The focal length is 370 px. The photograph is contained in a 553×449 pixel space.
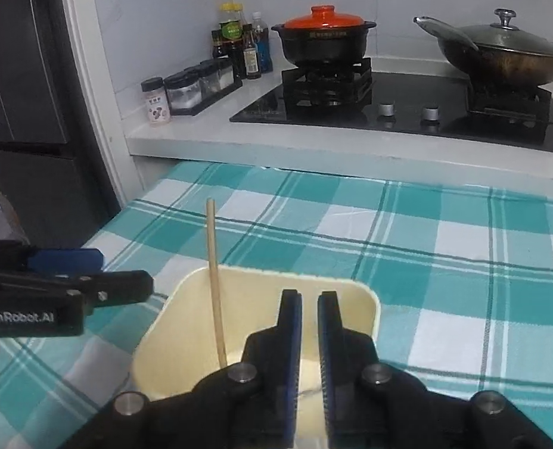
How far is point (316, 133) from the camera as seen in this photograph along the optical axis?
66.0 cm

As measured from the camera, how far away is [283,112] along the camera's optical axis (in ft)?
2.47

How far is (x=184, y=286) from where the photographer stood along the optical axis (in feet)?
0.98

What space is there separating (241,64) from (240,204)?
0.63 m

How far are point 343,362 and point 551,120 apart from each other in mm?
802

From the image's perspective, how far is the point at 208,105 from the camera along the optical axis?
89.2 centimetres

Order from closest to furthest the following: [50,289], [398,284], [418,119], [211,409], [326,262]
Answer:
[211,409], [50,289], [398,284], [326,262], [418,119]

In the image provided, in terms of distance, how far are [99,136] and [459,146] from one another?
745 mm

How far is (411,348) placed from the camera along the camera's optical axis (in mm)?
343

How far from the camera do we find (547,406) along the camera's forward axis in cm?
24.5

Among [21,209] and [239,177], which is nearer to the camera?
[239,177]

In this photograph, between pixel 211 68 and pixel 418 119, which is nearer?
pixel 418 119

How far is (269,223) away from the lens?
552 mm

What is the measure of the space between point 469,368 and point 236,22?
106.0 cm

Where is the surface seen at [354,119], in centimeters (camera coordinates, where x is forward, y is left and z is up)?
(68.5, -15.2, 20.4)

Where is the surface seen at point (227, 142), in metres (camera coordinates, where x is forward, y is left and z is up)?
(0.689, 0.096, 0.157)

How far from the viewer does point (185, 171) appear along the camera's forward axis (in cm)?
71.9
